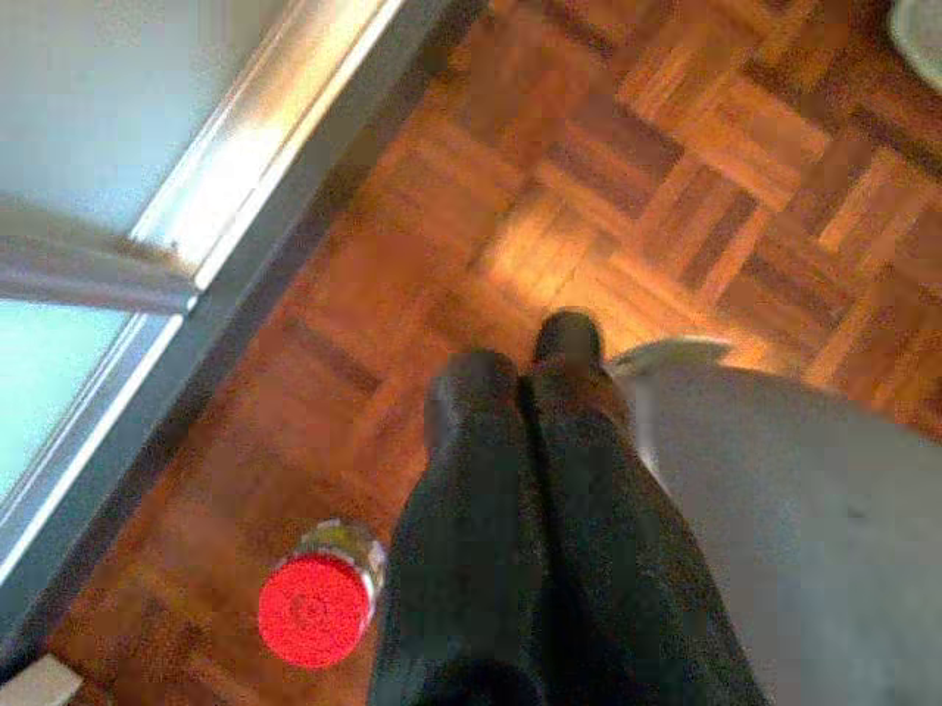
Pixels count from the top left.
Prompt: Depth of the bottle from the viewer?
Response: Somewhere near 48.8 cm.

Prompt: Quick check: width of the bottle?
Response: roughly 9.0 cm

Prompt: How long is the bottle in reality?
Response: Best guess, 14.5 cm.

